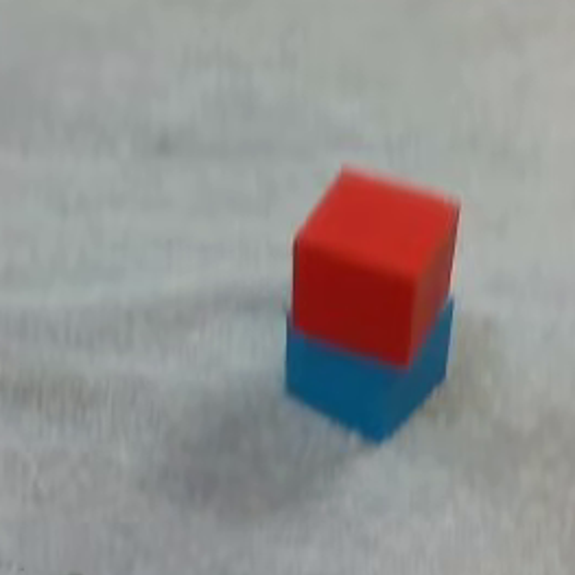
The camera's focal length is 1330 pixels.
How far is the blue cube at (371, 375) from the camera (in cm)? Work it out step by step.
Physical span ≈ 5.4 cm
Edge pixels: (287, 388), (445, 365)
Span in pixels = √((445 - 287)² + (388 - 365)²) = 160 px
Distance = focal length · physical span / span in pixels = 1330 · 5.4 / 160 = 44.9 cm
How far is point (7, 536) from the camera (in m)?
0.414
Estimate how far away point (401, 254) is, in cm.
39.3
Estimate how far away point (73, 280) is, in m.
0.497
